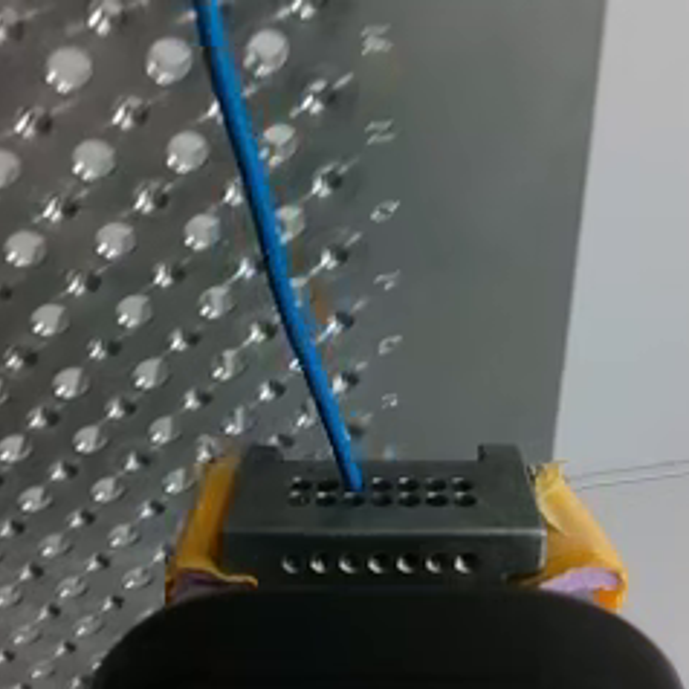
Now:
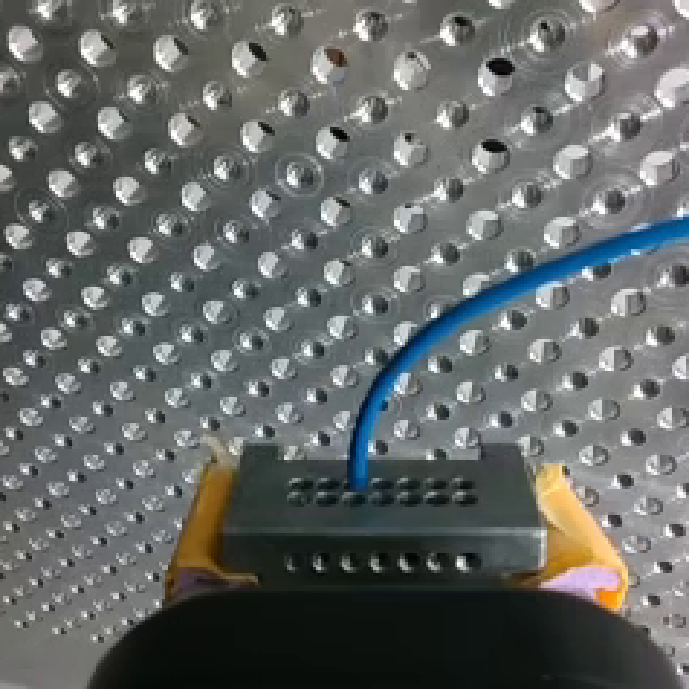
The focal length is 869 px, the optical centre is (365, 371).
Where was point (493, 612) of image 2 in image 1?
on the gripper
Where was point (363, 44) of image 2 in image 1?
out of view
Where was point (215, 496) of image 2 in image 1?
on the gripper
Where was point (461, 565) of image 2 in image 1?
moved
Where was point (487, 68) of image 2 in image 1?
out of view
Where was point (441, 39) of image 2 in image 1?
out of view
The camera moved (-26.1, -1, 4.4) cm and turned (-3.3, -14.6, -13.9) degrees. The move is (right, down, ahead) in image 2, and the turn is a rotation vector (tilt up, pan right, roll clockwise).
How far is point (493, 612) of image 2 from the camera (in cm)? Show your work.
Same point in image 1: it moves with the camera, so can't triangulate
Estimated depth ≈ 7.9 cm
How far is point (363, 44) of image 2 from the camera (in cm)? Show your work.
Same point in image 1: out of view, so can't triangulate
Estimated depth ≈ 20.5 cm
